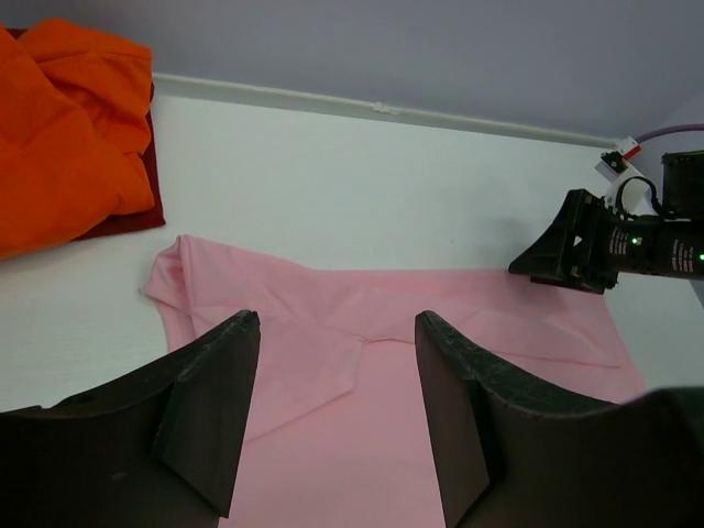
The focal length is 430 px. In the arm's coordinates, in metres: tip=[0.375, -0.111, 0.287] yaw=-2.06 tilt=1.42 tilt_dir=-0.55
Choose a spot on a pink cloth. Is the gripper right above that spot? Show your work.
Pink cloth: pixel (385, 364)
Going straight down, the gripper lands at: (241, 436)
Error right in the picture: about 0.136 m
Error up in the picture: about 0.077 m
Picture right, in the arm's axes = (cos(yaw), sin(yaw)) = (cos(-2.06), sin(-2.06)) = (-0.470, -0.883)
Picture up, in the arm's axes = (-sin(yaw), cos(yaw)) = (0.883, -0.470)
Move = error right * picture right + error up * picture up = 0.136 * (-0.470, -0.883) + 0.077 * (0.883, -0.470) = (0.004, -0.156) m
New position = tip + move = (0.375, -0.111) + (0.004, -0.156) = (0.379, -0.267) m
Length of the move = sqrt(0.004^2 + (-0.156)^2) = 0.156 m
Lined up (within 0.02 m)? 0.156 >= 0.02, so no
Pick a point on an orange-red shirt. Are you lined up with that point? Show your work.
Orange-red shirt: pixel (66, 132)
Going straight down, the gripper lands at: (241, 436)
Error right in the picture: about -0.188 m
Error up in the picture: about 0.232 m
Picture right, in the arm's axes = (cos(yaw), sin(yaw)) = (cos(-2.06), sin(-2.06)) = (-0.470, -0.883)
Picture up, in the arm's axes = (-sin(yaw), cos(yaw)) = (0.883, -0.470)
Move = error right * picture right + error up * picture up = -0.188 * (-0.470, -0.883) + 0.232 * (0.883, -0.470) = (0.293, 0.057) m
New position = tip + move = (0.375, -0.111) + (0.293, 0.057) = (0.668, -0.054) m
Length of the move = sqrt(0.293^2 + 0.057^2) = 0.298 m
Lined up (within 0.02 m)? 0.298 >= 0.02, so no
